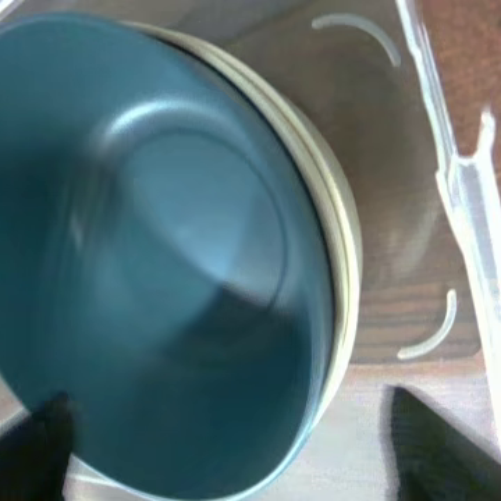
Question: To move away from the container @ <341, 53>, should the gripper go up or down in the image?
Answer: Down

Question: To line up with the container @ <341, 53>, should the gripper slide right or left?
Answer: Right

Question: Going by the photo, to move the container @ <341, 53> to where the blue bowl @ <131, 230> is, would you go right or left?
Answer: Left

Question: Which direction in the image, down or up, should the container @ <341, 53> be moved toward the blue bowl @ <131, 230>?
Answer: Down

